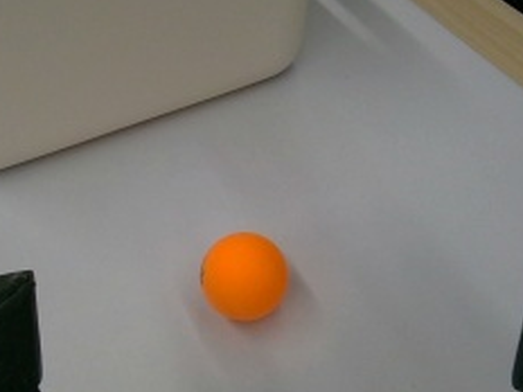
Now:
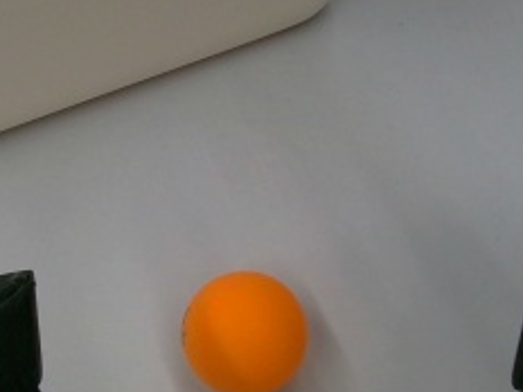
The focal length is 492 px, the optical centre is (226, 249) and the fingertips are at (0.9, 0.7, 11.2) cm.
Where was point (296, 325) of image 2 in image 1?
[280, 267]
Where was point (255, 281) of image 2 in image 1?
[250, 238]
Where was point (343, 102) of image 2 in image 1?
[310, 130]
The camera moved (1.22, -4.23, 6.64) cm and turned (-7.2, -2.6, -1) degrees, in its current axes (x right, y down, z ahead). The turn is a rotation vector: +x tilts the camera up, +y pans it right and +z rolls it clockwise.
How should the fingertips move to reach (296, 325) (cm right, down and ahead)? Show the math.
In image 1: (280, 267)
Lens distortion: small
Corrected for the turn = (280, 267) rotated by (7.2, 2.6, 1) degrees = (303, 206)
Disparity in y = 206 - 325 = -119 px
Pixels from centre = 206 - 249 = -43 px
Depth = (focal length × move down - pixels from centre × move ahead) / disparity = (492 × (-4.23) - (-43) × 6.64) / (-119) = (-2081.16 - (-285.52)) / (-119) = -1795.64 / (-119) = 15.1 cm
Right of the camera = (x - centre x) × depth / focal length = (296 - 226) × 15.1 / 492 = 2.1 cm
Down from the camera = (y - centre y) × depth / focal length = (325 - 249) × 15.1 / 492 = 2.3 cm
From the fingertips = (right, down, depth) - fingertips = (2.1, 2.3, 15.1) - (0.9, 0.7, 11.2) = (1.2, 1.6, 3.9) cm
If I closed now, would that point be between the fingertips? no
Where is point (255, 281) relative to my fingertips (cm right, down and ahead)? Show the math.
In image 1: (250, 238)
Lens distortion: small
Corrected for the turn = (250, 238) rotated by (7.2, 2.6, 1) degrees = (274, 176)
Disparity in y = 176 - 281 = -105 px
Pixels from centre = 176 - 249 = -73 px
Depth = (focal length × move down - pixels from centre × move ahead) / disparity = (492 × (-4.23) - (-73) × 6.64) / (-105) = (-2081.16 - (-484.72)) / (-105) = -1596.44 / (-105) = 15.2 cm
Right of the camera = (x - centre x) × depth / focal length = (255 - 226) × 15.2 / 492 = 0.9 cm
Down from the camera = (y - centre y) × depth / focal length = (281 - 249) × 15.2 / 492 = 1.0 cm
From the fingertips = (right, down, depth) - fingertips = (0.9, 1.0, 15.2) - (0.9, 0.7, 11.2) = (0.0, 0.3, 4.0) cm
If I closed now, would that point be between the fingertips? no
